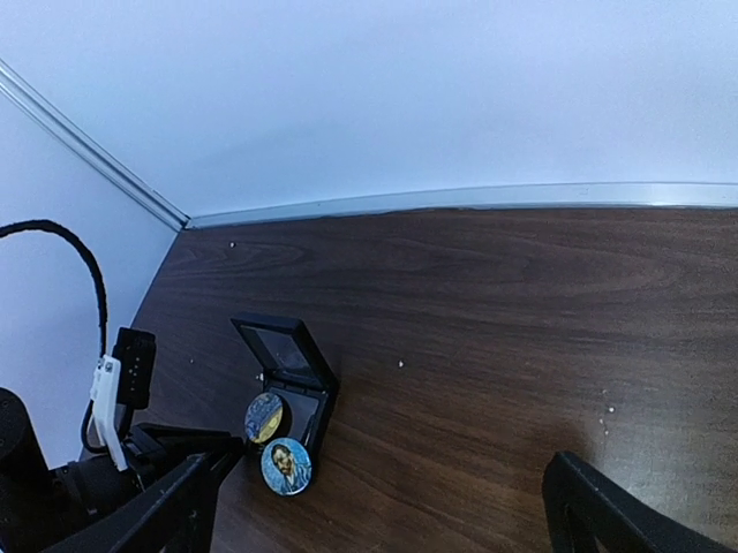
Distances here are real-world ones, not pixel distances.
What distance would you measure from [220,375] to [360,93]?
29.3 centimetres

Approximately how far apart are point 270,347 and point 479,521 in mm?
187

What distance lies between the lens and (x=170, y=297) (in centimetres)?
51.1

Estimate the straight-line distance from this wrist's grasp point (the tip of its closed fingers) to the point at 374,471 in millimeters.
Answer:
163

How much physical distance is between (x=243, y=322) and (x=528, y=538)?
23.7 cm

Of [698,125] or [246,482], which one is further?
[246,482]

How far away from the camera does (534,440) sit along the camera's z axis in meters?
0.197

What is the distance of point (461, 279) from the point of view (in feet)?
0.918

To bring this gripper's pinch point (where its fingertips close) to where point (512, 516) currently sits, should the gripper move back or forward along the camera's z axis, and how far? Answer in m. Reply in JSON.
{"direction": "forward", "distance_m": 0.087}

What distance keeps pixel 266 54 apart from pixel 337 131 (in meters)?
0.096

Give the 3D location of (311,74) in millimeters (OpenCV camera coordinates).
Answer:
(-51, -161, 286)

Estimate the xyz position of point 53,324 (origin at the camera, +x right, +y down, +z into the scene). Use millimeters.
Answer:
(-516, 81, 478)

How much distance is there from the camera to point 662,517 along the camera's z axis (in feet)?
0.166

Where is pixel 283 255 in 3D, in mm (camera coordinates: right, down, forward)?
(-97, -20, 409)

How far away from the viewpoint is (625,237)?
226 millimetres

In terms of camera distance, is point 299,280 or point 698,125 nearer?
point 698,125

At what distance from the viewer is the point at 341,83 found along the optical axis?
0.937 ft

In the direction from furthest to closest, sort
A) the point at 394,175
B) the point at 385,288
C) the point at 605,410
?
the point at 394,175
the point at 385,288
the point at 605,410

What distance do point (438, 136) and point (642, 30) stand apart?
0.180 m

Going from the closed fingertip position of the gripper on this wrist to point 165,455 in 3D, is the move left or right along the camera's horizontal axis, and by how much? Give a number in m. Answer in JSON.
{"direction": "left", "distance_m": 0.138}

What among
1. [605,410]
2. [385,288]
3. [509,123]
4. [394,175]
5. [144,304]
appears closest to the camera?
[605,410]

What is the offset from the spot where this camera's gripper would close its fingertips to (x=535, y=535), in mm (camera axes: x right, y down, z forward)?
(85, 87, 75)

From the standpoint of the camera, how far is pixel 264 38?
0.263 meters

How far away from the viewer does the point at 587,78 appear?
20.3cm

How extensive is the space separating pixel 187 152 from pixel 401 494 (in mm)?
466

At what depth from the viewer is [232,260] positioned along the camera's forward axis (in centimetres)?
46.3
